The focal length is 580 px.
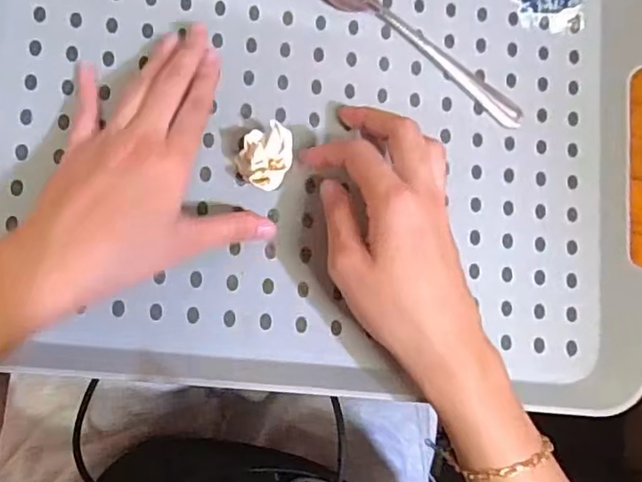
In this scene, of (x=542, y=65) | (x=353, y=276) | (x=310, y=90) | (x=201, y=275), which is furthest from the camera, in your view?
(x=542, y=65)

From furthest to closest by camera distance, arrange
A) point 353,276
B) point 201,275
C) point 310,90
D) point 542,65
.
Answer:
point 542,65, point 310,90, point 201,275, point 353,276

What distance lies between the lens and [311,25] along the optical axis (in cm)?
37.6

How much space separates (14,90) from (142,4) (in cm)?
9.3

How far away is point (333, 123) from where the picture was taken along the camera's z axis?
36.7 cm

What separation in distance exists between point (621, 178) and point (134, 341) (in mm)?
315

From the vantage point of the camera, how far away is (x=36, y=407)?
43.9cm

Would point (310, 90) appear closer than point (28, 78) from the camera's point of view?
No

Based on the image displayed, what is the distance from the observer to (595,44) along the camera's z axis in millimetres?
421

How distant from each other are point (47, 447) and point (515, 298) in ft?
1.204

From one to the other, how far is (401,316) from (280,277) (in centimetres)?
8.2

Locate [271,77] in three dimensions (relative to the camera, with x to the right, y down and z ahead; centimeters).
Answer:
(-3.3, -9.8, 36.3)

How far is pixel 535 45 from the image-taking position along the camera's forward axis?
0.412 meters

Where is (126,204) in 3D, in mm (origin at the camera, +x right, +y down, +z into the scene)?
(-94, -17, 271)

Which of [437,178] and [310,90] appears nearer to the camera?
[437,178]

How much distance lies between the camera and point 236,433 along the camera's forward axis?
54.4cm

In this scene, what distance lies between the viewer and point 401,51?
0.388 m

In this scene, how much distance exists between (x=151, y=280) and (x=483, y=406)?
0.186 metres

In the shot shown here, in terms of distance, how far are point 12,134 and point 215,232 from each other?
0.130 m

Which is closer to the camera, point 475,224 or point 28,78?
point 28,78

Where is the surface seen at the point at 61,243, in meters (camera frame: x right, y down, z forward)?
(-0.118, 0.001, 0.252)

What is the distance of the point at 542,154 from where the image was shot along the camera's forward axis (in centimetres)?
39.9

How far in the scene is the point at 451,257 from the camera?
31.0cm
